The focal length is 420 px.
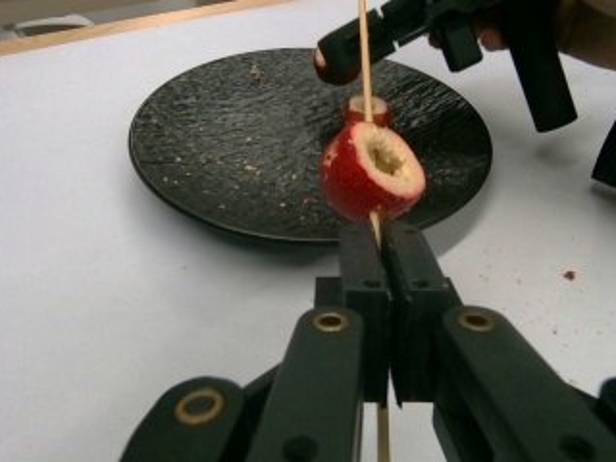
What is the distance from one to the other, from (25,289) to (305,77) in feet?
0.718

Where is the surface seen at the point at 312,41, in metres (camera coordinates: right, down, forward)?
(0.005, -0.180, 0.397)

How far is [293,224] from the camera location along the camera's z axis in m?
0.193

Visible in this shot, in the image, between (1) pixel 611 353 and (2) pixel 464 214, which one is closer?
(1) pixel 611 353

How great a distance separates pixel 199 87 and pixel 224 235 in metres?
0.125

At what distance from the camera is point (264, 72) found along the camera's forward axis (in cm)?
30.6

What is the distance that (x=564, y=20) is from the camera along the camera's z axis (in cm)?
23.2

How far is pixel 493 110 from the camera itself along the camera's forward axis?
31.4 centimetres

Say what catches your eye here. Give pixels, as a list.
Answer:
- skewer (366, 49)

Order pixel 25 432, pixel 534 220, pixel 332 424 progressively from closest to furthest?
pixel 332 424
pixel 25 432
pixel 534 220

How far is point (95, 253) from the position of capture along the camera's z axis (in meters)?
0.203

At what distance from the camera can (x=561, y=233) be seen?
219 mm

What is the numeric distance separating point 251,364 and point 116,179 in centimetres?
14.3

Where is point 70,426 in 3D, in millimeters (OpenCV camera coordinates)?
(-81, 67, 147)

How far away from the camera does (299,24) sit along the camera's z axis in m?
0.429

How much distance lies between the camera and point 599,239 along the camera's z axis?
0.216m

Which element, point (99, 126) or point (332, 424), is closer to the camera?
point (332, 424)

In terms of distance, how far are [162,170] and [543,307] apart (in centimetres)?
19.5
